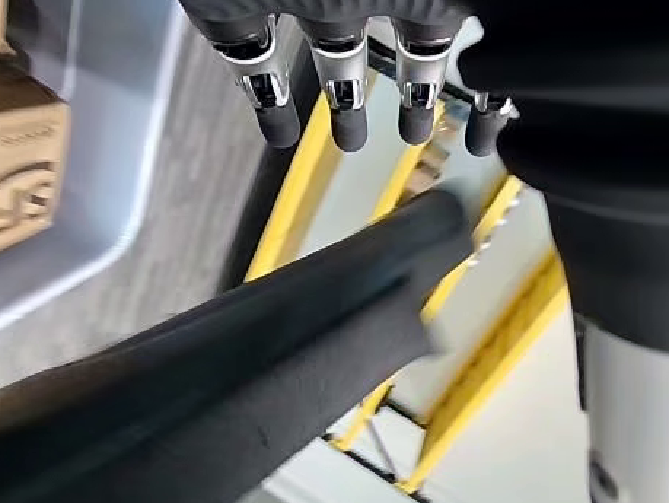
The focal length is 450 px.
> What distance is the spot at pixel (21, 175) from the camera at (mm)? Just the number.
457
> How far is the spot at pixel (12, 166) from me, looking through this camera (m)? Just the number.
0.444
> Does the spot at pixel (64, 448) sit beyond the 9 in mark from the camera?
no
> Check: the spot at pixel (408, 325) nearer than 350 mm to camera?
yes
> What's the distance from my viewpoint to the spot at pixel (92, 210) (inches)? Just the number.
22.0
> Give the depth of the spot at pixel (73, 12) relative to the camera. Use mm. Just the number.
443
